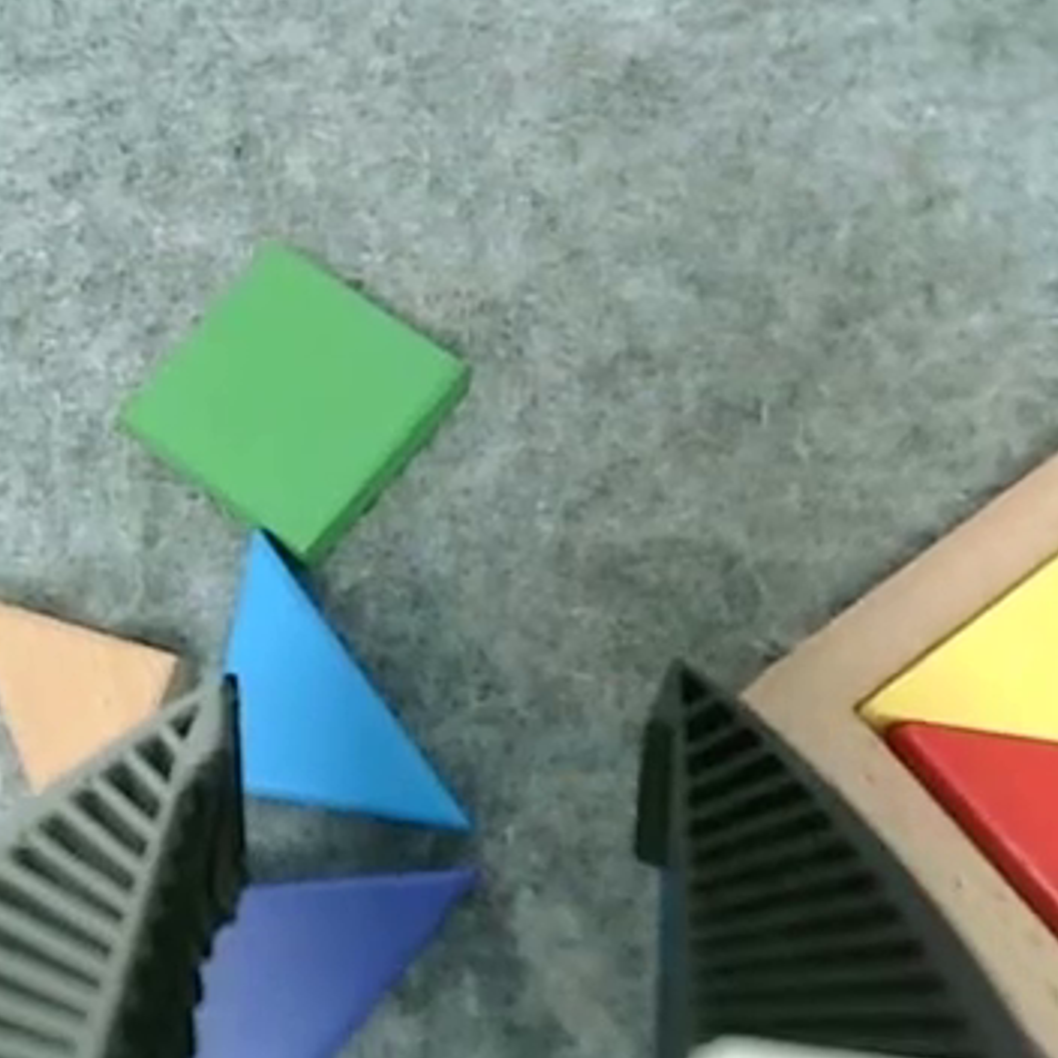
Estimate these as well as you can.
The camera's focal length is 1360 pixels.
To push the blue triangle at (326, 743) away from the tan triangle at (73, 689), should I put my hand on the right or left side of the blue triangle at (326, 743), as seen from the camera?
Left.
A tray lid slides in from the camera's right side. Which is hidden last: the tan triangle at (73, 689) or the blue triangle at (326, 743)?
The tan triangle.
Nudging the green square so it sits further from the image's vertical centre line means moving it which way, right or left?
Left.
Suppose the green square gets nudged to the left in the picture; would it end up more centred?
No.
